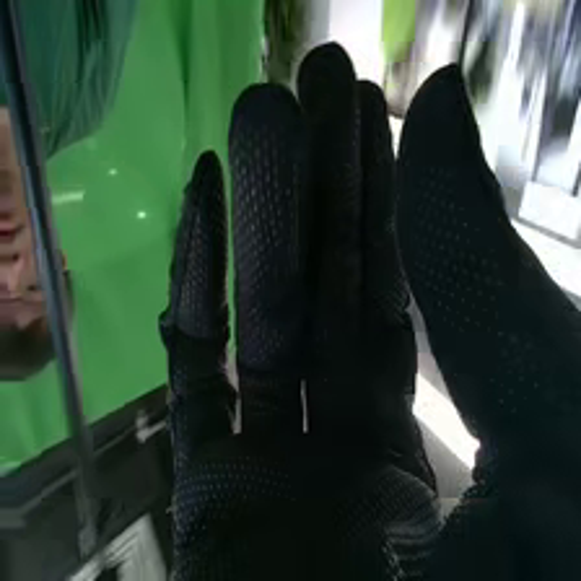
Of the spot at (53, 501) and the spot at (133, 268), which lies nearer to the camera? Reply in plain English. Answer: The spot at (133, 268) sits closer.
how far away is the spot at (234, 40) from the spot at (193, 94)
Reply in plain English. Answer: Roughly 19.2 cm.
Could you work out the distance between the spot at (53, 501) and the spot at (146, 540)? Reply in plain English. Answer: I get 66.0 cm.
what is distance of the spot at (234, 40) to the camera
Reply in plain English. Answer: Close to 108.0 cm.
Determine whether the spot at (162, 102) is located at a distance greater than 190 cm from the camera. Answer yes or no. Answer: No.
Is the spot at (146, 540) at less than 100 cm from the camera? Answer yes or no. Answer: No.
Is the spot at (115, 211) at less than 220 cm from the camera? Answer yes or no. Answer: Yes.
